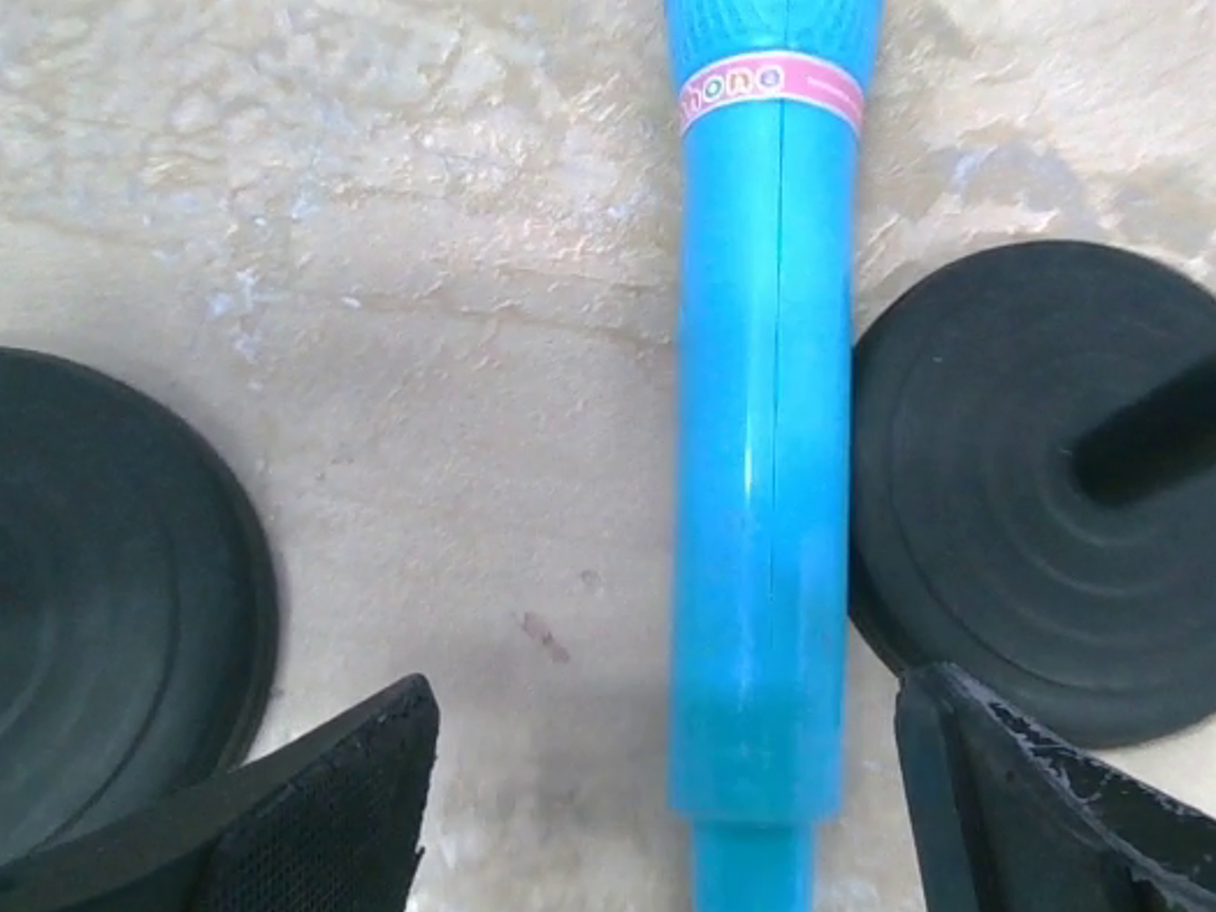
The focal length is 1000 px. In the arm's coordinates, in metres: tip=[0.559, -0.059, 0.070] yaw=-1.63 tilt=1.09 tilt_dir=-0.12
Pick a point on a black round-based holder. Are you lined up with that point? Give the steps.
Black round-based holder: at (1084, 504)
Spot straight below the gripper: (671, 703)
Error right in the image ≈ 0.082 m
Error up in the image ≈ 0.040 m
Image right, in the arm's axes = (cos(yaw), sin(yaw)) = (cos(-1.63), sin(-1.63)) = (-0.059, -0.998)
Image up, in the arm's axes = (-sin(yaw), cos(yaw)) = (0.998, -0.059)
Move = error right × image right + error up × image up = 0.082 × (-0.059, -0.998) + 0.040 × (0.998, -0.059) = (0.035, -0.084) m
Goal = tip + move = (0.559, -0.059) + (0.035, -0.084) = (0.594, -0.143) m
Length of the move = √(0.035² + (-0.084)²) = 0.091 m
Lined up (within 0.02 m)? 0.091 ≥ 0.02, so no
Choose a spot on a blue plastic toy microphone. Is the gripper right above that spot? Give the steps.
Blue plastic toy microphone: at (771, 12)
Spot straight below the gripper: (671, 703)
Error right in the image ≈ 0.016 m
Error up in the image ≈ 0.127 m
Image right, in the arm's axes = (cos(yaw), sin(yaw)) = (cos(-1.63), sin(-1.63)) = (-0.059, -0.998)
Image up, in the arm's axes = (-sin(yaw), cos(yaw)) = (0.998, -0.059)
Move = error right × image right + error up × image up = 0.016 × (-0.059, -0.998) + 0.127 × (0.998, -0.059) = (0.126, -0.023) m
Goal = tip + move = (0.559, -0.059) + (0.126, -0.023) = (0.685, -0.082) m
Length of the move = √(0.126² + (-0.023)²) = 0.128 m
Lined up (within 0.02 m)? 0.128 ≥ 0.02, so no
